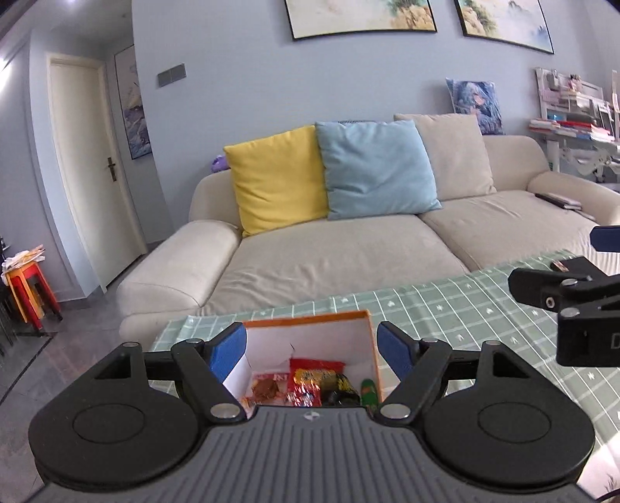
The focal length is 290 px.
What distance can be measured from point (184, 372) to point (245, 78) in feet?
4.932

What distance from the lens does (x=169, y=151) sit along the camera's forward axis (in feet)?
4.457

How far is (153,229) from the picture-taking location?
252.2 cm

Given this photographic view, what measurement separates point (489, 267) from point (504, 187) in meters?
0.817

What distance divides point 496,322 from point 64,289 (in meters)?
2.576

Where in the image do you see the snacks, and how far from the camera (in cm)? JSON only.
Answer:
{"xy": [306, 381], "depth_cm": 39.9}

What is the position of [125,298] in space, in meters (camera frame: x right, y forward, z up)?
(-0.561, 0.737, -0.119)

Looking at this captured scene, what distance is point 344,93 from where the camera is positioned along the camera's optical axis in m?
1.256

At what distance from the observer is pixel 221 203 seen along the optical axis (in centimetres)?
125.3

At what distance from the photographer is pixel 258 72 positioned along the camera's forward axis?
1205mm

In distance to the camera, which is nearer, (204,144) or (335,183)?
(335,183)

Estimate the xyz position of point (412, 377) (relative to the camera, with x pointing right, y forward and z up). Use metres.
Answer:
(0.029, 0.074, -0.034)

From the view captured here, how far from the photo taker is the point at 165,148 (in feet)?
4.439

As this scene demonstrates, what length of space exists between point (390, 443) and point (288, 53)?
1.544 m

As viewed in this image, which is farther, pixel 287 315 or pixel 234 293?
pixel 234 293

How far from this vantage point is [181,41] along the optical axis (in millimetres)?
1103

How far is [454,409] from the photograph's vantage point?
0.181 feet

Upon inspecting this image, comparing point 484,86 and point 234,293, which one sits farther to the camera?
point 484,86
